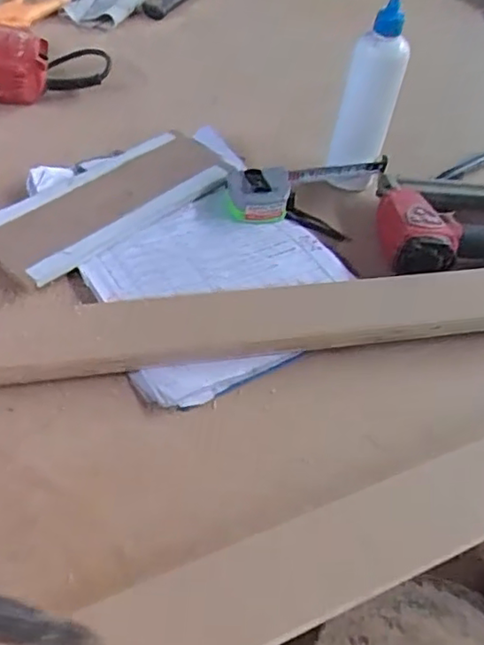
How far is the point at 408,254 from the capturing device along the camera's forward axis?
21.66 inches

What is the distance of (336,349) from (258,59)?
2.167 feet

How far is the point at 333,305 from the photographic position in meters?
0.500

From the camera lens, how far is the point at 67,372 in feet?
1.519

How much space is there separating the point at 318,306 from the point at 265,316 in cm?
4.3

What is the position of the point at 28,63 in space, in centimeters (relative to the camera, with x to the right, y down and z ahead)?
(-22.9, -27.9, 66.6)

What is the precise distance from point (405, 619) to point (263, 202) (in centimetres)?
48.8

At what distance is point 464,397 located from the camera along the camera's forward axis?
48.4 centimetres

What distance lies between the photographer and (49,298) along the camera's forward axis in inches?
20.11

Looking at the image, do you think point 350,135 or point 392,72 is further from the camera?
point 350,135

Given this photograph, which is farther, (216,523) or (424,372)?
(424,372)

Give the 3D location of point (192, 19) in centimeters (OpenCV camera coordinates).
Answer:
(-7.8, -47.9, 98.5)

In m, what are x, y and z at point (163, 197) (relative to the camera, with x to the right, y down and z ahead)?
(-0.073, -0.116, 0.585)

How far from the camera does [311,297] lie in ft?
1.652

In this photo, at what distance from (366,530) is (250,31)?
0.815 meters

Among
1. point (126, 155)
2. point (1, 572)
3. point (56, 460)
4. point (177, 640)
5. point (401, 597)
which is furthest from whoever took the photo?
point (401, 597)

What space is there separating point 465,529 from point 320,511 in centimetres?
9.4

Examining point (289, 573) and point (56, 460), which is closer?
point (289, 573)

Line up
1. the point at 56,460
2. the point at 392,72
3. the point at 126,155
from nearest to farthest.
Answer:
the point at 56,460, the point at 392,72, the point at 126,155

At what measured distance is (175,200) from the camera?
59.3 centimetres

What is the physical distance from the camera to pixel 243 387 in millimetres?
480

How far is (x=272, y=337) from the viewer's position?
0.486 metres

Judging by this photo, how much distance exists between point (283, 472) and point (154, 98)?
584 mm
